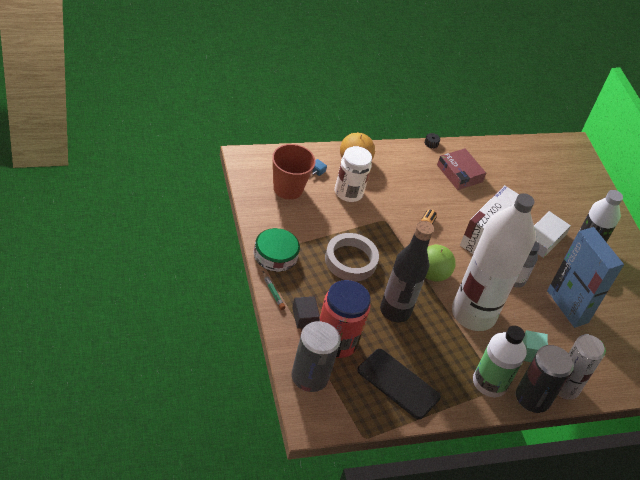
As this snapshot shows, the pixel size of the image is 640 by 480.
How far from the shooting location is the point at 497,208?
197.7cm

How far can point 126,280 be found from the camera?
111.63 inches

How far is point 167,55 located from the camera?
3.508 metres

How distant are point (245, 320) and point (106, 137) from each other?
32.36 inches

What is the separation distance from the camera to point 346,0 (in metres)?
3.897

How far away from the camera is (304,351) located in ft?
5.392

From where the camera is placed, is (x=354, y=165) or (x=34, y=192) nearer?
(x=354, y=165)

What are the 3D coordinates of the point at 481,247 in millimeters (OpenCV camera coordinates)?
(280, 13, 1741)

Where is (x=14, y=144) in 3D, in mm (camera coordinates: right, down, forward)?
(-905, -283, 2972)

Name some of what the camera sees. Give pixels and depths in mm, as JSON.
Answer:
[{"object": "bottle", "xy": [407, 276], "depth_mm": 1751}, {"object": "jar", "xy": [346, 313], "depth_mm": 1677}]

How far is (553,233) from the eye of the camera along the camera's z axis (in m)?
2.028

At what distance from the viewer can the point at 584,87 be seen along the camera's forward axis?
3.776 m

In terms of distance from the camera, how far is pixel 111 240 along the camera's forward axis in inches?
115.04

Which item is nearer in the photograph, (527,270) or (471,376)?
(471,376)

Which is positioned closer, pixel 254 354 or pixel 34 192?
pixel 254 354

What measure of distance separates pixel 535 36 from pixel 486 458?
9.482 feet

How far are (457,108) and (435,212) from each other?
162.6 centimetres

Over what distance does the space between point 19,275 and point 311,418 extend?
1389 millimetres
